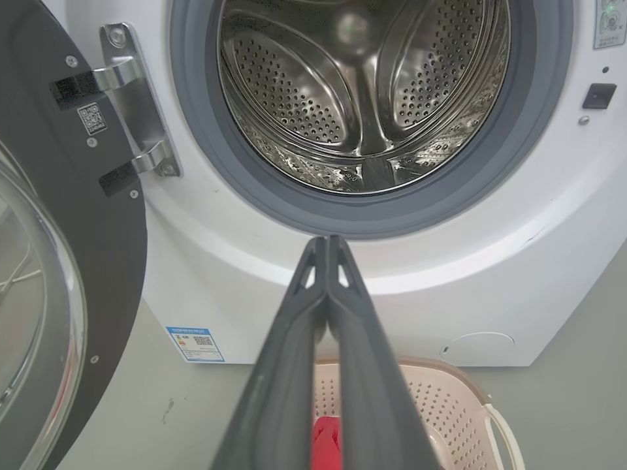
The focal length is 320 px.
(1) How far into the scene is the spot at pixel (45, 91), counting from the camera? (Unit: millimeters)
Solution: 220mm.
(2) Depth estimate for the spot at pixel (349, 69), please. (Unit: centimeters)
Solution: 61.8cm.
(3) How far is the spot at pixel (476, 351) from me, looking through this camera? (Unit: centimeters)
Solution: 50.6cm.
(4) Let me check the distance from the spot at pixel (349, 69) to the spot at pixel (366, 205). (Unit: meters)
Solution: 0.352m.
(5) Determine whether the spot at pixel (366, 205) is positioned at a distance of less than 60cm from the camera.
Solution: Yes.
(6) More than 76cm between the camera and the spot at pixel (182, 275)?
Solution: No.
